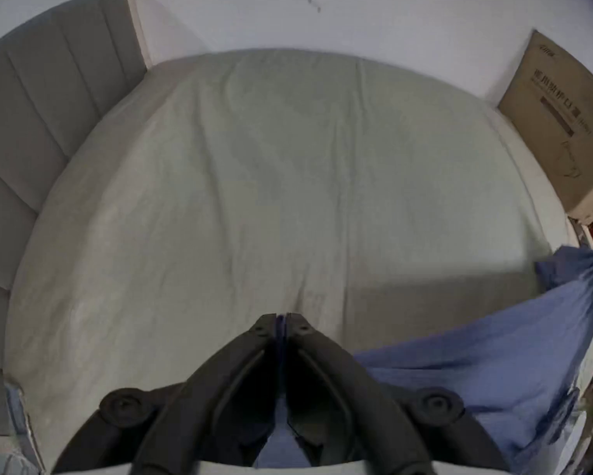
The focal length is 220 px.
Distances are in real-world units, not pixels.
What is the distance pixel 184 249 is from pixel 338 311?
0.608 ft

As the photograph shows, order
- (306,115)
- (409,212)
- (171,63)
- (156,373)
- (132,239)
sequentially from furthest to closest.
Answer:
(171,63), (306,115), (409,212), (132,239), (156,373)

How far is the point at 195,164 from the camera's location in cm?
29.0

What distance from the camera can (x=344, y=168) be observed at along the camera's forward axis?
1.000ft

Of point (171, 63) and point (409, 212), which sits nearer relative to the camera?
point (409, 212)

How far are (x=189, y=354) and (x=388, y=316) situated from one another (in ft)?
0.69

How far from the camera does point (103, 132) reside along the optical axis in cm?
32.9

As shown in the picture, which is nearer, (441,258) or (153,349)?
(153,349)

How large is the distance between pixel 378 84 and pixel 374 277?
505 mm

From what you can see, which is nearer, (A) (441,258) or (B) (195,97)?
(A) (441,258)

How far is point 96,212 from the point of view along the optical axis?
0.795ft

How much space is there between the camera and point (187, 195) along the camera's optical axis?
0.27m

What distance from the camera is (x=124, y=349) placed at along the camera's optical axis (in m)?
0.18

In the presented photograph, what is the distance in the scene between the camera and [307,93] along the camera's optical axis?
0.40 m

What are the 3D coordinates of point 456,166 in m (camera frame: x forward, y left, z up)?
(0.340, -0.309, 0.129)

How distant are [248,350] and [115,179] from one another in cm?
36.6

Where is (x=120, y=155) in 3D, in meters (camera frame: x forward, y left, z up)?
(0.296, 0.316, 0.146)

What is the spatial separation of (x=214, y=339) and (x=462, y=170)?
484 mm

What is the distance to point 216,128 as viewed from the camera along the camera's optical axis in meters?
0.33

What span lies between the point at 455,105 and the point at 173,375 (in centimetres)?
88.5

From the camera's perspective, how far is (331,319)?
0.22 metres

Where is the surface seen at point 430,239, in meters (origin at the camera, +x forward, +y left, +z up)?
(0.265, -0.181, -0.005)

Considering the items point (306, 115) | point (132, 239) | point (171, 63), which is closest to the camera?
point (132, 239)
